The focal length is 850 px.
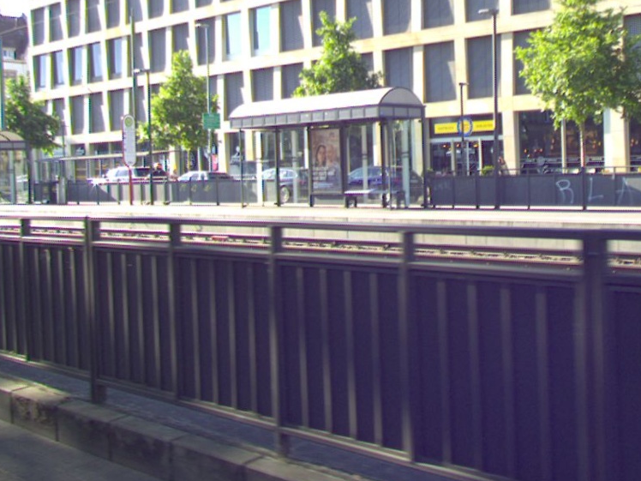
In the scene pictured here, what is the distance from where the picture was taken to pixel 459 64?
41864 millimetres

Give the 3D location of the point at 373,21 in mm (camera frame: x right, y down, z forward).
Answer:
(2855, -11497, 45559)

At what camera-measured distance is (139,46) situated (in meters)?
61.3

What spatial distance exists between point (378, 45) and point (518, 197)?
89.3 feet

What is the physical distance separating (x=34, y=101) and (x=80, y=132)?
272 inches

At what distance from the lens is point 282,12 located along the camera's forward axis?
166 ft

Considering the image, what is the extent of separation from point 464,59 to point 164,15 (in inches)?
991

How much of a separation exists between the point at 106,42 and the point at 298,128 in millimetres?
43473

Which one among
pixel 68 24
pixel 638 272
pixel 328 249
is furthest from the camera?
pixel 68 24

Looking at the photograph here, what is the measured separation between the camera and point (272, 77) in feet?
169

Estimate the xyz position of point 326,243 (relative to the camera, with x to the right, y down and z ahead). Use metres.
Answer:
(0.12, 0.04, 17.08)

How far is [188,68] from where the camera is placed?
155 feet

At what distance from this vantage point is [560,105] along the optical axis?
31.2 meters

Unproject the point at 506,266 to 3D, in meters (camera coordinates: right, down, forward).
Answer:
(2.73, 0.37, 12.49)

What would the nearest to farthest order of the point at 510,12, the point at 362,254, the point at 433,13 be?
1. the point at 362,254
2. the point at 510,12
3. the point at 433,13

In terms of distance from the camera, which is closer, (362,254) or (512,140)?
(362,254)

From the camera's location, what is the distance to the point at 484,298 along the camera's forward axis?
21.9ft

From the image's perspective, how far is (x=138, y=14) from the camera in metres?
61.1

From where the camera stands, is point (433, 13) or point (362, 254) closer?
point (362, 254)

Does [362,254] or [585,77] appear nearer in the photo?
[362,254]

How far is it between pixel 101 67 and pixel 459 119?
121 ft

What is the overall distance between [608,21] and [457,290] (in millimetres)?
25606

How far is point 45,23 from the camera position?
229ft
